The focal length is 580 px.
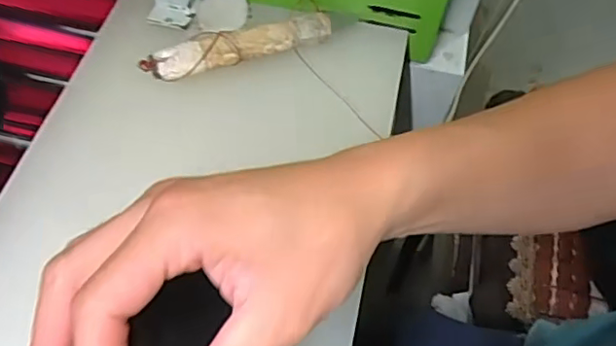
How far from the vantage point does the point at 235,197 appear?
0.22 meters

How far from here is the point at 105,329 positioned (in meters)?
0.21

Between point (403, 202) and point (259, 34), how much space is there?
23.9 cm

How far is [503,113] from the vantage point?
0.30 m

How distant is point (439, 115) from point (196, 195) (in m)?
0.36

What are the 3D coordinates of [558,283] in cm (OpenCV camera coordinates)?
(26.2, 11.6, 60.9)

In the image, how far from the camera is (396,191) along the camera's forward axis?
0.820 ft

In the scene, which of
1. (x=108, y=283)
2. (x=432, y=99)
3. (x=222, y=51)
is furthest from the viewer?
(x=432, y=99)

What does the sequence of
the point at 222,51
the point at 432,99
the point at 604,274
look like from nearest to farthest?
the point at 222,51, the point at 432,99, the point at 604,274

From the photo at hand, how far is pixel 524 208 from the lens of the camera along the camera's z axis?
0.31 metres

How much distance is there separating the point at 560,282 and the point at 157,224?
1.695 ft

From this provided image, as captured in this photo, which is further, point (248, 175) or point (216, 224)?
point (248, 175)

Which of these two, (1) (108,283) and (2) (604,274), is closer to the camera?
(1) (108,283)

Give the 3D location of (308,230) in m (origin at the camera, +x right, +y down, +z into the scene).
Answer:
(0.000, 0.023, 0.226)

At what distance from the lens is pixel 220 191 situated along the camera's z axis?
22.6 centimetres

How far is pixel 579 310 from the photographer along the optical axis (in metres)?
0.60

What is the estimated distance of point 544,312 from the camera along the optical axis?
1.988 ft

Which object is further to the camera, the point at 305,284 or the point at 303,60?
the point at 303,60

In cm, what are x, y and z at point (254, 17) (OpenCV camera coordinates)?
(-4.4, -12.6, 47.5)

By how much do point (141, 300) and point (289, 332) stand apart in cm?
5.8

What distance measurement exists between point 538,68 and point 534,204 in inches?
57.76

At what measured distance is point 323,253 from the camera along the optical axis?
0.750ft

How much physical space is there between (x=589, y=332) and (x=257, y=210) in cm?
30.6
